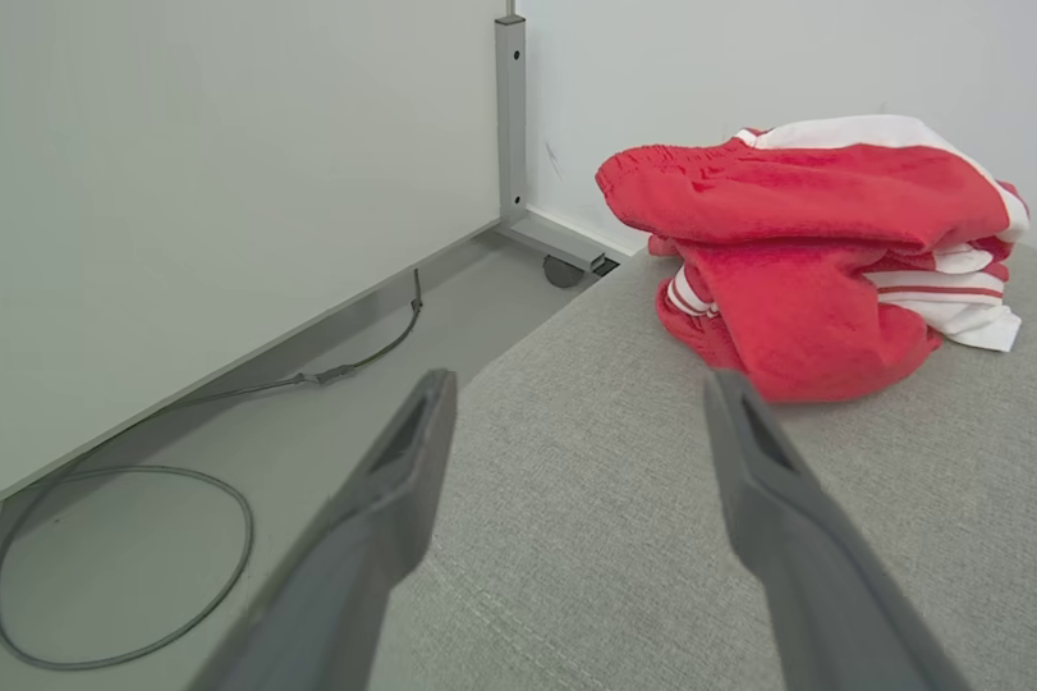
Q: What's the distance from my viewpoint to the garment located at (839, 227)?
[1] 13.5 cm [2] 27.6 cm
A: [2]
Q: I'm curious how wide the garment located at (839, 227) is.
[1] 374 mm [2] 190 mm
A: [2]
